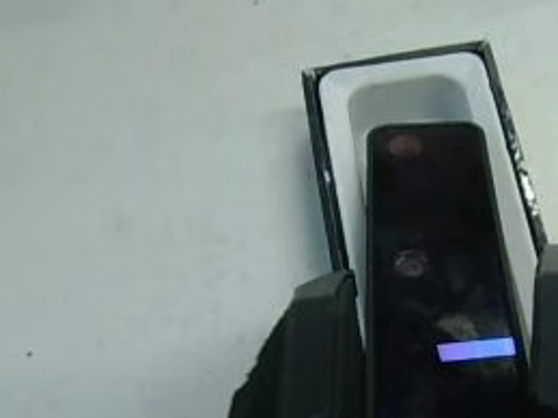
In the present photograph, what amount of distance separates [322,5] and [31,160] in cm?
9.4

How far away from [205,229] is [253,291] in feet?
0.073

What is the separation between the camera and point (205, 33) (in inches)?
8.21

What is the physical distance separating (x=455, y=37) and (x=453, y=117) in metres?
0.042

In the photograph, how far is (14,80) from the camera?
0.214 meters

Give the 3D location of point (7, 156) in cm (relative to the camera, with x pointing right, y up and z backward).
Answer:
(-7.3, 1.3, -20.2)

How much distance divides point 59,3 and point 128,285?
98mm

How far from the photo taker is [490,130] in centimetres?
15.2

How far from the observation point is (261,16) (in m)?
0.207

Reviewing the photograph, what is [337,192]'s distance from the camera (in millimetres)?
151

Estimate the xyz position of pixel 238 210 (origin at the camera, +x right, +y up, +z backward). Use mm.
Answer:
(-10, -1, -179)

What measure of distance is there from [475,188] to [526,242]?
0.017m

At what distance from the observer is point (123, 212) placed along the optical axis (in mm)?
186

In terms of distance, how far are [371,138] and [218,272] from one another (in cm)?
5.4

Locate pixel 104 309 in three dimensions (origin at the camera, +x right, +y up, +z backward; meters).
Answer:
(-0.043, -0.026, -0.174)

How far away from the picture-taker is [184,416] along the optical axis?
0.514 ft

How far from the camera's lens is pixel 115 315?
0.173 metres

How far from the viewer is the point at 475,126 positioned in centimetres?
14.5
